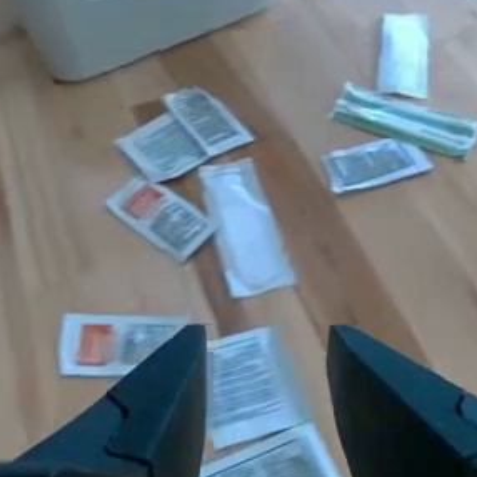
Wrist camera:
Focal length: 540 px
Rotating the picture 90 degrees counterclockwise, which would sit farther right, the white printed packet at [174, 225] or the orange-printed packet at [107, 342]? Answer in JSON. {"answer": "the orange-printed packet"}
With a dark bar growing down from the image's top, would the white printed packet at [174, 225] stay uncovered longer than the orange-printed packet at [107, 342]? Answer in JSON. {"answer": "no"}
